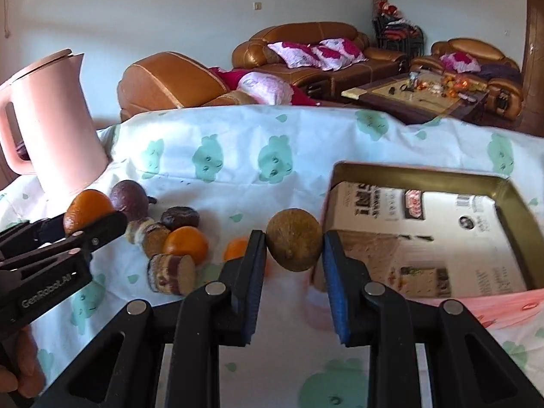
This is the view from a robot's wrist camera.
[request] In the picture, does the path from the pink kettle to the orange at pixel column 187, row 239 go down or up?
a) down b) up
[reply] a
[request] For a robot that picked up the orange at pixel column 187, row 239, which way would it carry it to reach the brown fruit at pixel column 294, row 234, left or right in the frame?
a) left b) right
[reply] b
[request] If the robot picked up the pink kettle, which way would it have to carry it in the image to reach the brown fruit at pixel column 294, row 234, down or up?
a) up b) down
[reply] b
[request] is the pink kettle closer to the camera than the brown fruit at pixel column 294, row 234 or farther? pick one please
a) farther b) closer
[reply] a
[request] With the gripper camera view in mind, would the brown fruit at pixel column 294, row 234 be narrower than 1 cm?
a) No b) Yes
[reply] a
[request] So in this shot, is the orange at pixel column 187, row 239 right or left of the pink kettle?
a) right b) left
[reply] a
